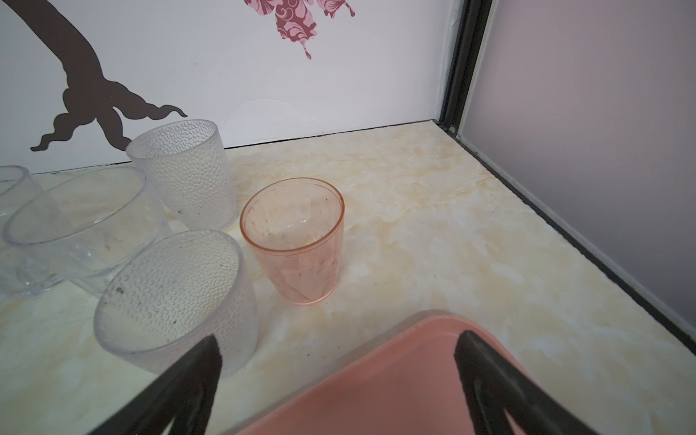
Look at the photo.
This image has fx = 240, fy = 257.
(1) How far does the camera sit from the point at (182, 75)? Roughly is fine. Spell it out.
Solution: Thirty-nine centimetres
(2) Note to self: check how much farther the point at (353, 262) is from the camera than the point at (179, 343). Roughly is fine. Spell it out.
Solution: Twelve centimetres
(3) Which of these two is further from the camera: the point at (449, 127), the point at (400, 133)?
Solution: The point at (449, 127)
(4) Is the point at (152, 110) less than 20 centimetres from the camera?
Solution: Nope
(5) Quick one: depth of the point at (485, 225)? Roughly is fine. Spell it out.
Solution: Twenty-six centimetres
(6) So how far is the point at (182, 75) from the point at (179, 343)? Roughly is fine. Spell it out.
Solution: Forty-two centimetres
